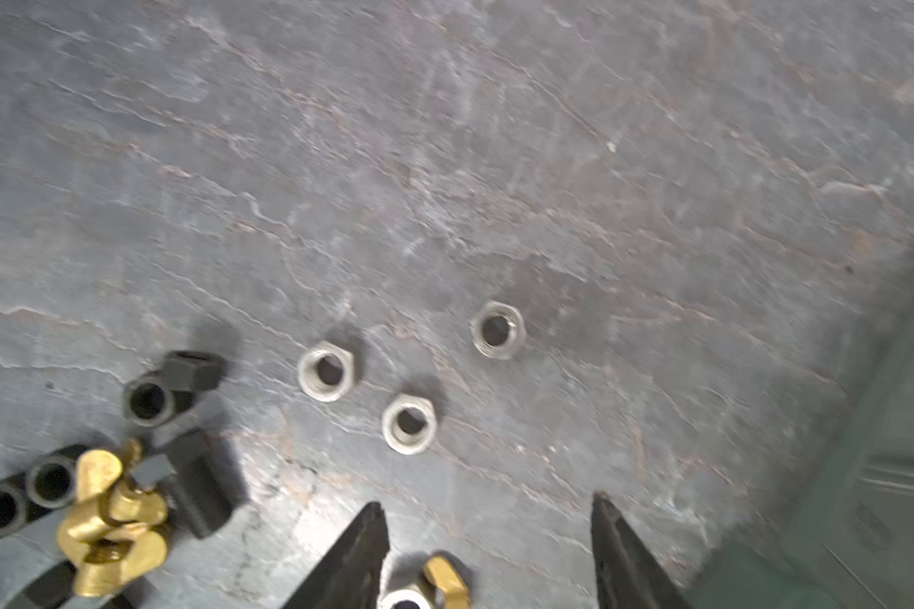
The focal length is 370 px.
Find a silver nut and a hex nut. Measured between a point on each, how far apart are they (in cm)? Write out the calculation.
Silver nut: at (327, 362), depth ≈ 17.3 cm
Hex nut: at (498, 328), depth ≈ 17.8 cm
Difference in the image plane ≈ 8.2 cm
Depth difference = 17.8 - 17.3 = 0.5 cm
Distance = sqrt(difference in the image plane^2 + depth difference^2) = sqrt(8.2^2 + 0.5^2) = 8.2 cm
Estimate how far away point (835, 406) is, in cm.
19.2
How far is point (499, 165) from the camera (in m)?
0.180
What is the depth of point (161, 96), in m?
0.168
